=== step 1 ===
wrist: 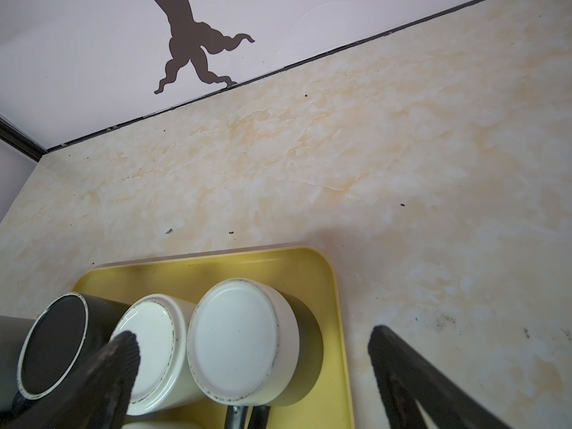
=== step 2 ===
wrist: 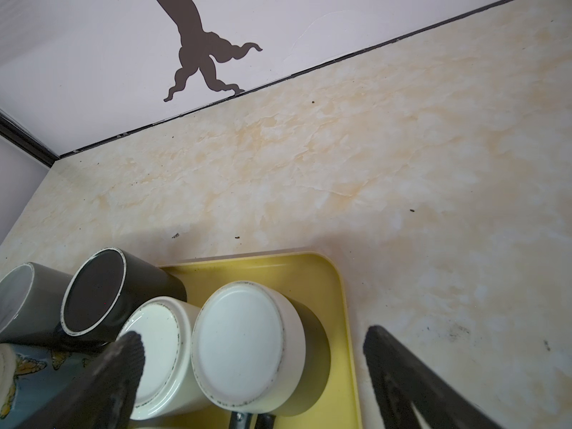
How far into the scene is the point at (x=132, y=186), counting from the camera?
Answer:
44 centimetres
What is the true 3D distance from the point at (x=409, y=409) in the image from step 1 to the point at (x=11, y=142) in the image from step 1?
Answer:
96 centimetres
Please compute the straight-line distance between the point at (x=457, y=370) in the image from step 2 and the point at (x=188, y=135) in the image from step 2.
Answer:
49 centimetres
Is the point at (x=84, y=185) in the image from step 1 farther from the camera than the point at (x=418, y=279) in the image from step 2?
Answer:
yes
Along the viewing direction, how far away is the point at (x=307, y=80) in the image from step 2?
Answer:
44 centimetres
